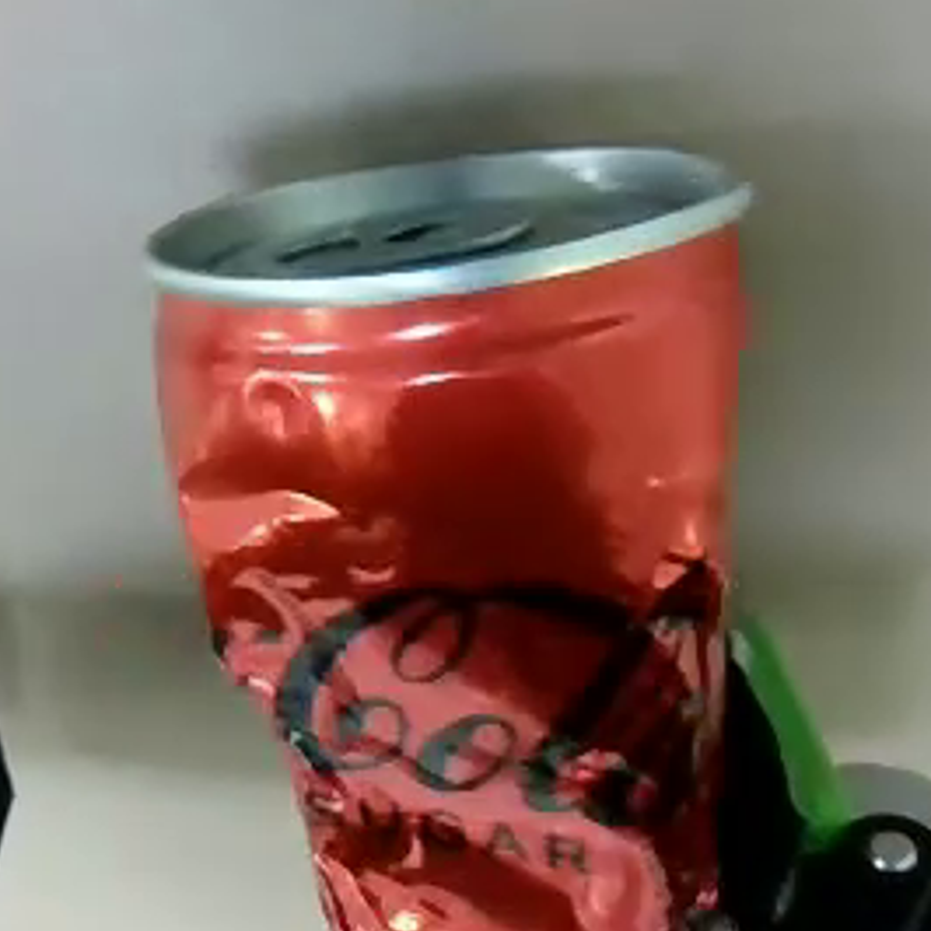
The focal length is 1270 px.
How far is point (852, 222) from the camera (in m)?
0.12
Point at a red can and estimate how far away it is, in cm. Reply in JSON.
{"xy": [449, 376], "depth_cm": 9.6}
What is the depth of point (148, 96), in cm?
11.7
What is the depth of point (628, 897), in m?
0.11
